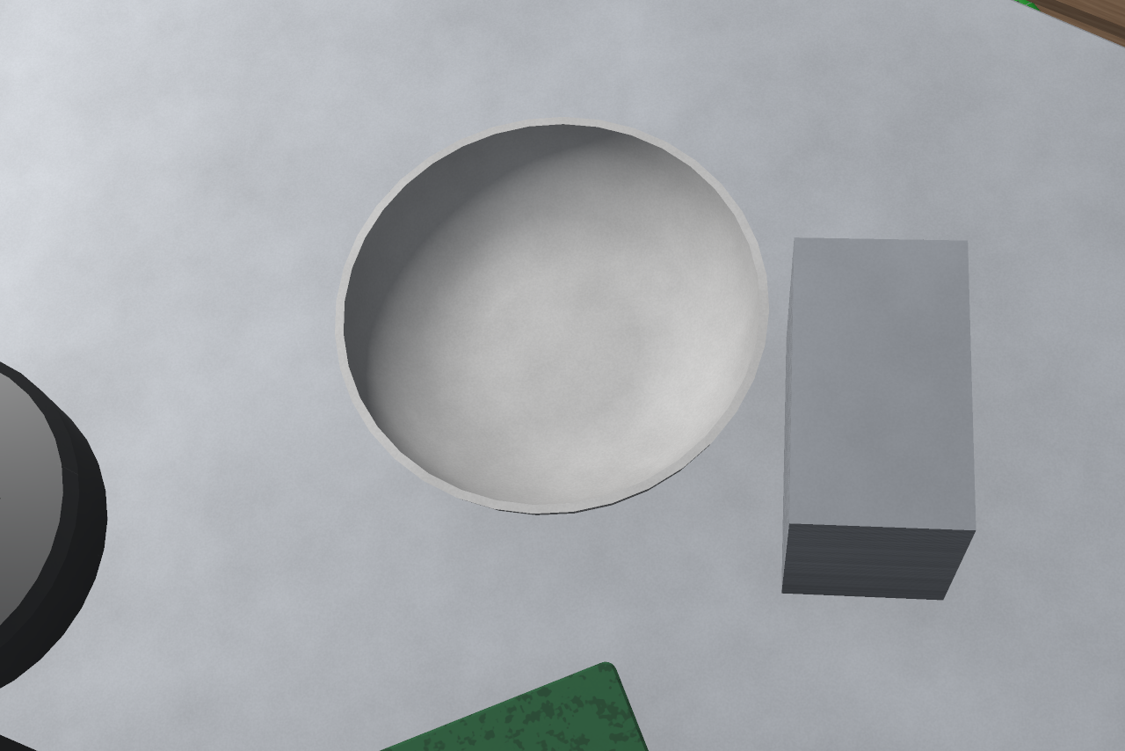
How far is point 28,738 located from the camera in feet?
1.79

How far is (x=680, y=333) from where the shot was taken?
1.881ft

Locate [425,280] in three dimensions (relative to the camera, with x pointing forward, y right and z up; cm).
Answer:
(58.4, -4.9, 3.4)

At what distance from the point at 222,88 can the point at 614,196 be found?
0.17m

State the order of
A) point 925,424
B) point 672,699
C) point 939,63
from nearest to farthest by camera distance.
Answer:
1. point 925,424
2. point 672,699
3. point 939,63

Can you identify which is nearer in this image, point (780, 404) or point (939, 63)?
point (780, 404)

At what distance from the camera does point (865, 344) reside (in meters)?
0.49

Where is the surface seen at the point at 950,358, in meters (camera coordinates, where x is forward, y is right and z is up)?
(0.483, 0.116, 0.005)

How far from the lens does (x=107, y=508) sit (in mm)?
575

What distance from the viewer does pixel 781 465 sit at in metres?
0.56

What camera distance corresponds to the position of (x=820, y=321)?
49.2cm

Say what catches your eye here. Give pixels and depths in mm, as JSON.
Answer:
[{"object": "bowl", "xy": [552, 316], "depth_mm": 583}]

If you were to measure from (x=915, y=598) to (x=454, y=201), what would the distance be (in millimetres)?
213

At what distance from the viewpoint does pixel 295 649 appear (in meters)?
0.55

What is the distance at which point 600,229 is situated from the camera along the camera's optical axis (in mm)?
590

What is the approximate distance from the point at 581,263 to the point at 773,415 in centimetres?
9.0

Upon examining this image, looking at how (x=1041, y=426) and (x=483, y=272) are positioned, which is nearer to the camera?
(x=1041, y=426)

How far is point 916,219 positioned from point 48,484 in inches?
12.54
